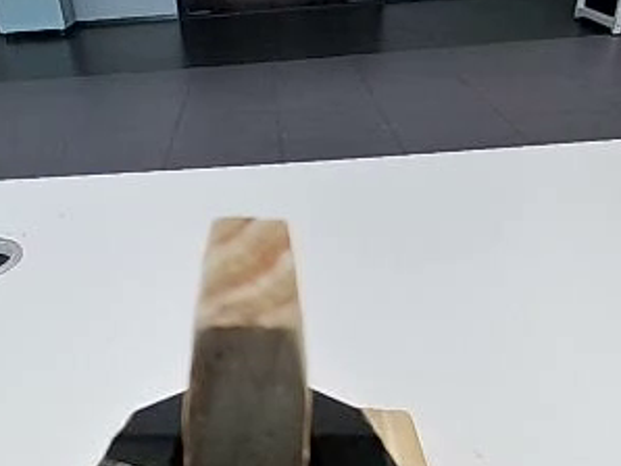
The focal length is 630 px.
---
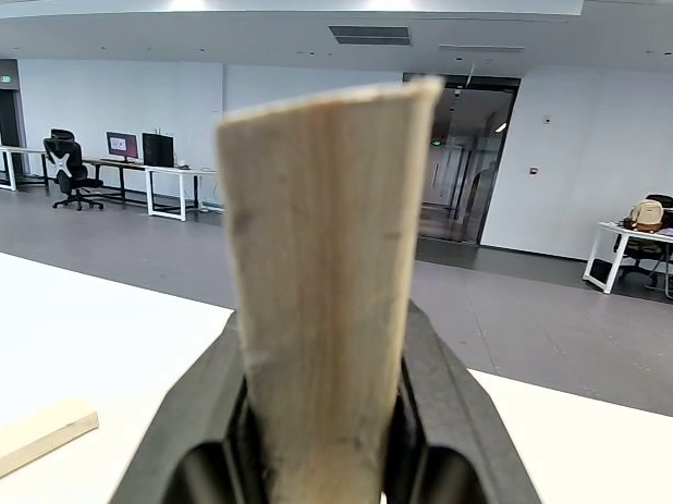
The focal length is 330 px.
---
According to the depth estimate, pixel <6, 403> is 29.1 centimeters from the camera.
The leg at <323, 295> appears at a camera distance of 5.1 centimeters.
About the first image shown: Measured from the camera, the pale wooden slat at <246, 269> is 7.4 centimeters away.
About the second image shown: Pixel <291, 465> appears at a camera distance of 6.1 centimeters.
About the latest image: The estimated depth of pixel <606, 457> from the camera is 32.5 centimeters.
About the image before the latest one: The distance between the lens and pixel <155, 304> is 31.4 centimeters.
